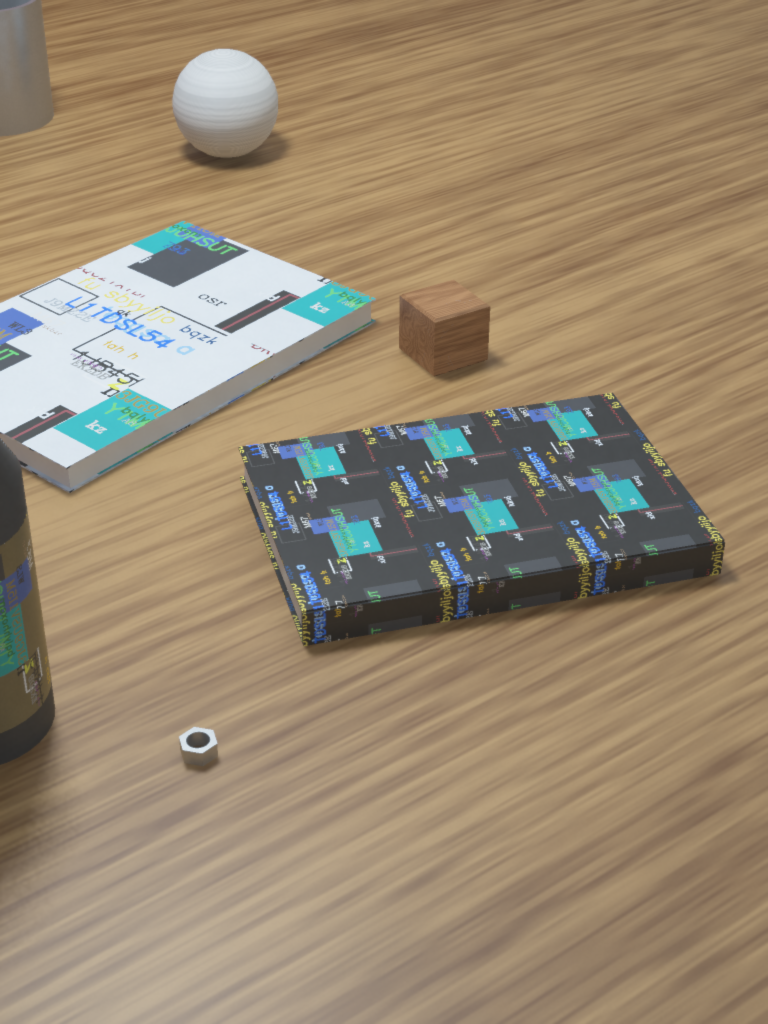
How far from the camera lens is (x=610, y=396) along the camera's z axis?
80.1 centimetres

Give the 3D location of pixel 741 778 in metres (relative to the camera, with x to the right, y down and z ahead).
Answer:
(0.131, 0.097, 0.614)

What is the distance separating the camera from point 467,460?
755 mm

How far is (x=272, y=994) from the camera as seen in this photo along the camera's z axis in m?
0.533

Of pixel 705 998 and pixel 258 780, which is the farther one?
pixel 258 780

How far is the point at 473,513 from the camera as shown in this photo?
72.1 cm

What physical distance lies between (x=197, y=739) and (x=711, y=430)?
0.318m

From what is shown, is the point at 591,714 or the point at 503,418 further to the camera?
the point at 503,418

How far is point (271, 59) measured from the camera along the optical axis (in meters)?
1.220

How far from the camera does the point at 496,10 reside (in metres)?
1.312

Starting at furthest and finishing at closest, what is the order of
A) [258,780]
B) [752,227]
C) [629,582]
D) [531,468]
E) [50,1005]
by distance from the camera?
[752,227]
[531,468]
[629,582]
[258,780]
[50,1005]

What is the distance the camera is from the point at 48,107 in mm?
1116

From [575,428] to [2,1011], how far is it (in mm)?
380

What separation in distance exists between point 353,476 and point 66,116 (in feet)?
1.645

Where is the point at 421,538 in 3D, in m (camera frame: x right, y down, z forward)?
(0.016, 0.011, 0.706)

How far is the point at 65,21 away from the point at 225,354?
561 millimetres

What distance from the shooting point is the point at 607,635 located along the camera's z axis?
0.681m
